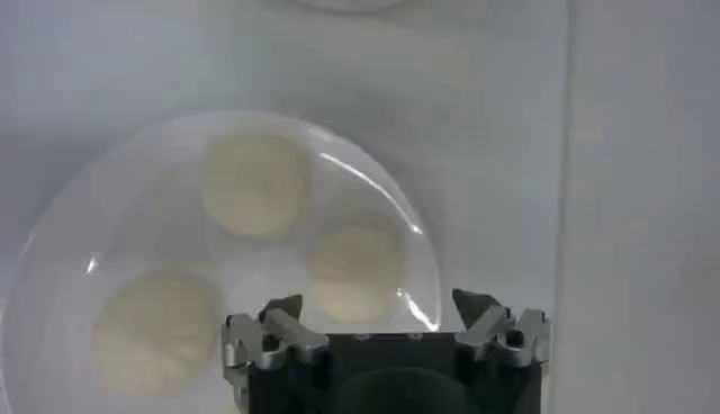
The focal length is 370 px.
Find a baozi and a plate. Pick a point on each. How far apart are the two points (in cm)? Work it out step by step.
Baozi: at (254, 183), depth ~ 30.1 cm
Plate: at (66, 264), depth ~ 25.9 cm
Gap in the image plane ~ 13.8 cm
Depth gap = 30.1 - 25.9 = 4.2 cm
Distance = sqrt(gap in the image plane**2 + depth gap**2) = sqrt(13.8**2 + 4.2**2) = 14.4 cm
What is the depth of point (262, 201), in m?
0.304
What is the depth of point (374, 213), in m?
0.321
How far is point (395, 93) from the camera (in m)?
0.353
